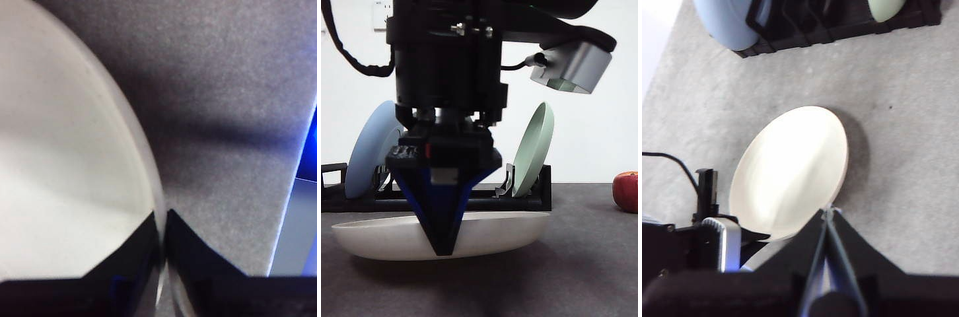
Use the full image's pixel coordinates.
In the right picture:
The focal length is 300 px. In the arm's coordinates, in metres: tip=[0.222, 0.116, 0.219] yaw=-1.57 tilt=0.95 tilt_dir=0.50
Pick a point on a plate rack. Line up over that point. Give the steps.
Plate rack: pixel (832, 30)
Spot straight below the gripper: (948, 259)
Gap right in the image ≈ -0.110 m
Gap up in the image ≈ 0.332 m
Image right, in the arm's axes = (cos(yaw), sin(yaw)) = (cos(-1.57), sin(-1.57)) = (0.001, -1.000)
Image up, in the arm's axes = (-sin(yaw), cos(yaw)) = (1.000, 0.001)
Move = gap right × image right + gap up × image up = -0.110 × (0.001, -1.000) + 0.332 × (1.000, 0.001) = (0.332, 0.110) m
Goal = tip + move = (0.222, 0.116) + (0.332, 0.110) = (0.554, 0.226) m
Distance to move = √(0.332² + 0.110²) = 0.350 m
Lined up before the move (within 0.02 m)? 0.350 ≥ 0.02, so no
